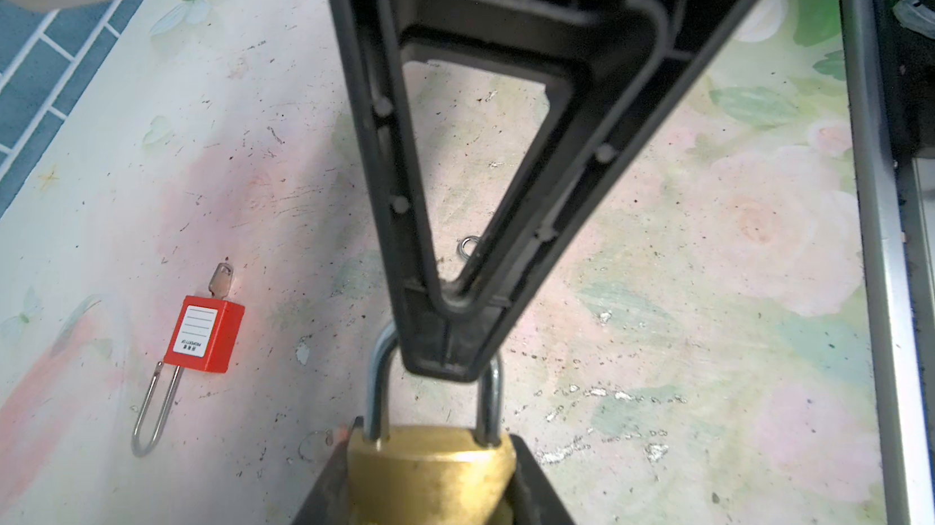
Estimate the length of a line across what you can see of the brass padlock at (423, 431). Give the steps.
Actual span ≈ 3.3 cm
Opposite edges: (353, 431), (501, 431)
Span in the image = 501 - 353 = 148 px
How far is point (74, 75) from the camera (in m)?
0.467
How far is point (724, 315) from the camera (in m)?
0.208
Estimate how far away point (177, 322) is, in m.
0.272
